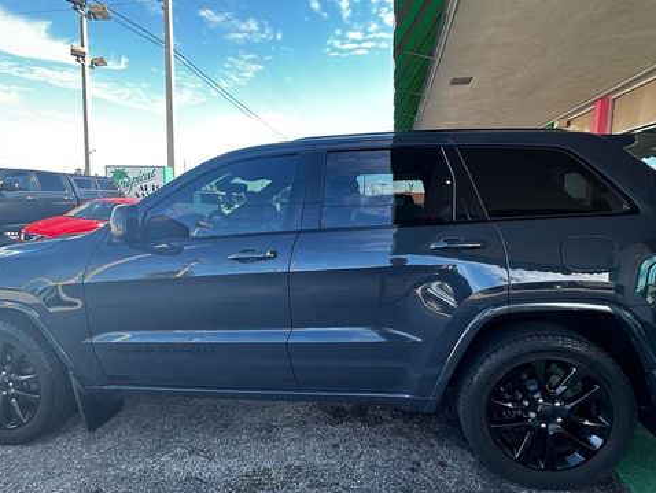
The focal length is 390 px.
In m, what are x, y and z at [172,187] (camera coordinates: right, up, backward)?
(-0.92, 0.35, -2.39)

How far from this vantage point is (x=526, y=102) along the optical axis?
8.75 metres

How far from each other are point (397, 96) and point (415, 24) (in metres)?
4.39

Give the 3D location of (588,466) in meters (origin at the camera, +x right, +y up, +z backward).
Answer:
(1.36, -1.14, -1.99)

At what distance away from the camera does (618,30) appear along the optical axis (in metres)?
5.03

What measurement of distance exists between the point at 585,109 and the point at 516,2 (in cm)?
615

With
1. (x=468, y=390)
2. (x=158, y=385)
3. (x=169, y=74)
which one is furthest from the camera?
(x=169, y=74)

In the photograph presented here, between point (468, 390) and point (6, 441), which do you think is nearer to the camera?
point (468, 390)

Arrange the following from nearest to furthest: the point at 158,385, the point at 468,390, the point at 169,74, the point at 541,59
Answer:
the point at 468,390 → the point at 158,385 → the point at 541,59 → the point at 169,74

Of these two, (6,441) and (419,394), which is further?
(6,441)

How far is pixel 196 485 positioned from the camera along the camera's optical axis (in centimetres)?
217

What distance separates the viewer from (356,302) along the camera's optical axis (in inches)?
81.3

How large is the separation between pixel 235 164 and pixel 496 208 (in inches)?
60.1

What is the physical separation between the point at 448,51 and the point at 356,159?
192 inches

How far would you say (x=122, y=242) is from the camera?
7.60 ft

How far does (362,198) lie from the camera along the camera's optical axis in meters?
2.22

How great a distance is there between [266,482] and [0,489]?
142 centimetres

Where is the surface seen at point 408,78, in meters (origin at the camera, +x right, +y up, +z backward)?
(1.66, 3.43, -7.94)

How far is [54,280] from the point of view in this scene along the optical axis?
2.37 metres

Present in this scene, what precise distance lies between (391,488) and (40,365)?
219cm

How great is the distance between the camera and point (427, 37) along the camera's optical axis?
19.0ft

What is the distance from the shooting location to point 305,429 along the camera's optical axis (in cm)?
263
